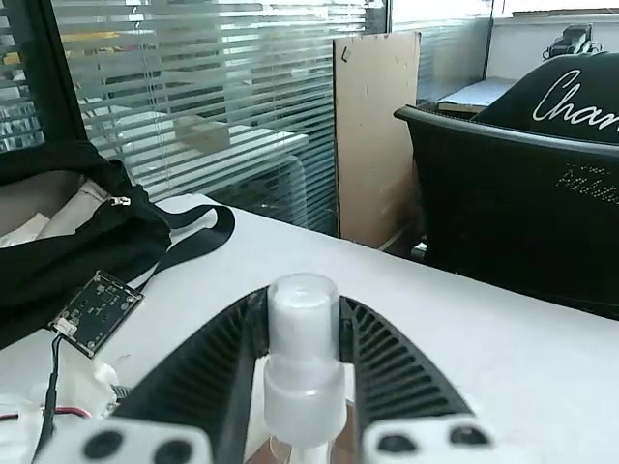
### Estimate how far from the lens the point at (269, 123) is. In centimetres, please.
119.1 cm

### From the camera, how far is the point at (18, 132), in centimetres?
65.6 cm

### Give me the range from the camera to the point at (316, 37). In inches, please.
49.0 in

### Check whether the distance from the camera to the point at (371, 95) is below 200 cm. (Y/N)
Y

